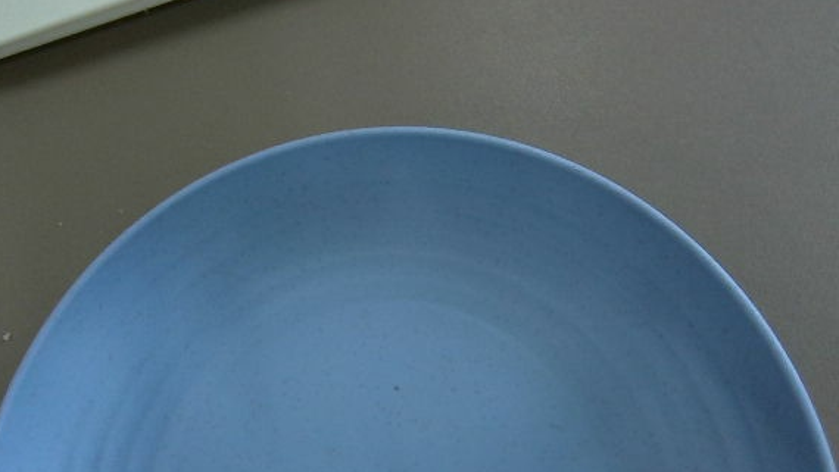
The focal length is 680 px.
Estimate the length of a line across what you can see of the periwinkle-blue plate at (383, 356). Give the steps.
Physical span ≈ 22.0 cm
Edges: (8, 397), (805, 397)
Span in pixels = 805 - 8 = 797 px
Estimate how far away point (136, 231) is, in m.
0.21
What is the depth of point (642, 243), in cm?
19.5
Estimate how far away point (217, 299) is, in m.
0.22
